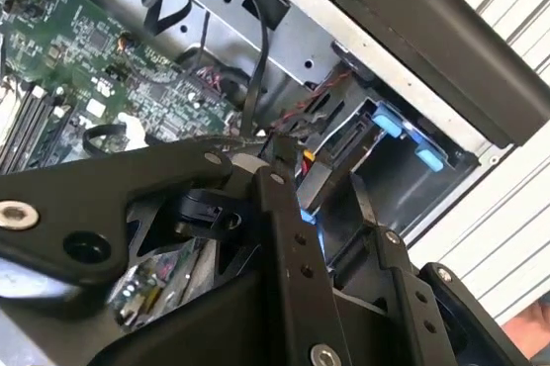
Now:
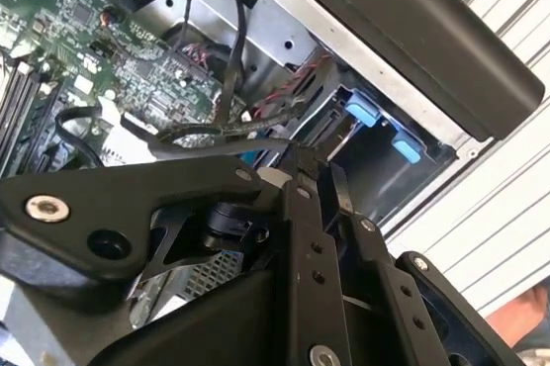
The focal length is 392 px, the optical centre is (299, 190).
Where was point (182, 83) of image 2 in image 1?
[195, 105]
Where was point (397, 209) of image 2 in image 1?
[419, 218]
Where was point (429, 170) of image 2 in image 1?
[450, 178]
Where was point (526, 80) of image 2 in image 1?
[539, 88]
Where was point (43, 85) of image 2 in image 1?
[56, 108]
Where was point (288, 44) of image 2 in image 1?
[308, 63]
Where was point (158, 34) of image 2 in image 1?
[172, 58]
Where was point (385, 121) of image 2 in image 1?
[404, 133]
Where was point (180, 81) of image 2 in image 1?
[193, 103]
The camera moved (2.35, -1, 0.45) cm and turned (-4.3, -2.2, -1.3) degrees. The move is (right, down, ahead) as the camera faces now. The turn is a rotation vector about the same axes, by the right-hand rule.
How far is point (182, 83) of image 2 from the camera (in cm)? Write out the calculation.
Match in image 1: (195, 105)
Lens distortion: small
Without the rotation = (195, 105) rotated by (4.3, 2.2, 1.3) degrees = (211, 72)
Disparity in x = 211 - 182 = 29 px
Pixels from centre = 211 - 299 = -88 px
Depth = (focal length * move right - pixels from centre * move ahead) / disparity = (392 * 2.35 - (-88) * 0.45) / 29 = (921.2 - (-39.6)) / 29 = 960.8 / 29 = 33.1 cm
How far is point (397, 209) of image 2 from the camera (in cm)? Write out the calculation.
Match in image 1: (419, 218)
Lens distortion: small
Without the rotation = (419, 218) rotated by (4.3, 2.2, 1.3) degrees = (435, 192)
Disparity in x = 435 - 397 = 38 px
Pixels from centre = 435 - 299 = 136 px
Depth = (focal length * move right - pixels from centre * move ahead) / disparity = (392 * 2.35 - 136 * 0.45) / 38 = (921.2 - 61.2) / 38 = 860 / 38 = 22.6 cm
